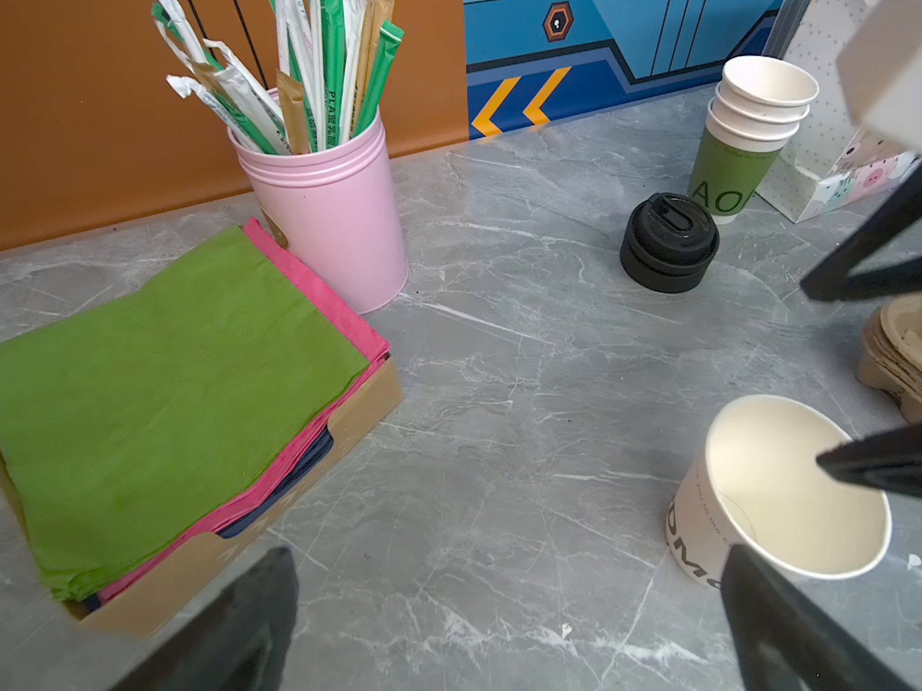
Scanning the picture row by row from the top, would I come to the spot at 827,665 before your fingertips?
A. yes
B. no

B.

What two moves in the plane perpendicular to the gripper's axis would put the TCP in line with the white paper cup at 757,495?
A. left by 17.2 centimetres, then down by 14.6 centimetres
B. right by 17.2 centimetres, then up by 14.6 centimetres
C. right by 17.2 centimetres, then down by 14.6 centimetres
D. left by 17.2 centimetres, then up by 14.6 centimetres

C.

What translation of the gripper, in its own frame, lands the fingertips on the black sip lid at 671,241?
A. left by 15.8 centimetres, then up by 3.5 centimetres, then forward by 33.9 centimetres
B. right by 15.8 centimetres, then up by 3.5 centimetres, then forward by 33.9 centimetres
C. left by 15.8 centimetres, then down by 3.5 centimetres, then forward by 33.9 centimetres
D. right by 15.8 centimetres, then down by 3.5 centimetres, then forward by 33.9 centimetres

D.

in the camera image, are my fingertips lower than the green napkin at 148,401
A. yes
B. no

A.

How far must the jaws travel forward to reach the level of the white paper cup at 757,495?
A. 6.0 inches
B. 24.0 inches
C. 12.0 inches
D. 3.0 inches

A.

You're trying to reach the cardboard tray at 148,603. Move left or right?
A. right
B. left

B.

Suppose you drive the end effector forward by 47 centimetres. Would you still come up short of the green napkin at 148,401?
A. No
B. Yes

A.

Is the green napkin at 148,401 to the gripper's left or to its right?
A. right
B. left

B.

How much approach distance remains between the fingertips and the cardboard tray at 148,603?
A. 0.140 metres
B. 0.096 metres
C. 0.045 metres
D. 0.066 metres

B.

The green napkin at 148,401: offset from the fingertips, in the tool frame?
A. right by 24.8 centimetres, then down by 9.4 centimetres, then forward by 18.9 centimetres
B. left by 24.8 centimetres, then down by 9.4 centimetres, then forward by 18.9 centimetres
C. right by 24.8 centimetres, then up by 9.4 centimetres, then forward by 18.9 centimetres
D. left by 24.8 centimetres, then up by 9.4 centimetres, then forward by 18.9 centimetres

B.

